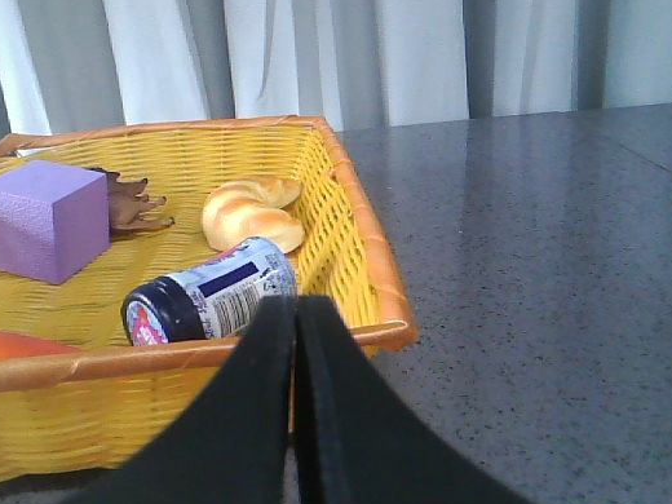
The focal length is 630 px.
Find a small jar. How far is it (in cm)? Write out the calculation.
Position in the image: (204, 301)
Edges: (127, 335), (291, 265)
Size in the image = sqrt((291 - 127)^2 + (335 - 265)^2) = 178 px
Real size ≈ 9.0 cm
Distance = focal length * real size / size in the image = 630 * 9.0 / 178 = 31.9 cm
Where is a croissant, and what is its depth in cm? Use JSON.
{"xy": [242, 208], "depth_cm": 43.3}
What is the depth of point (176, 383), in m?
0.227
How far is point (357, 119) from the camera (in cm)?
77.0
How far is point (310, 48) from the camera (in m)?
0.727
